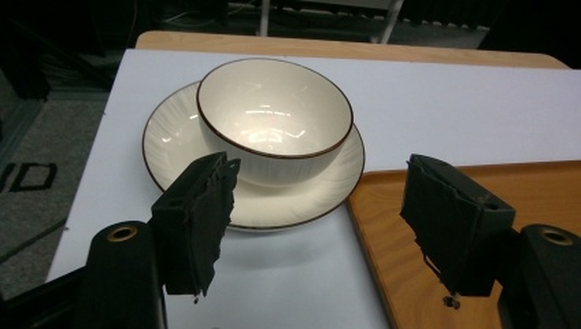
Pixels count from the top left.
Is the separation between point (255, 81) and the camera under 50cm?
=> yep
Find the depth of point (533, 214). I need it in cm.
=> 27.4
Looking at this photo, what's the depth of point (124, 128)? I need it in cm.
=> 27.6
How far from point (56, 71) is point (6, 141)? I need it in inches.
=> 14.2
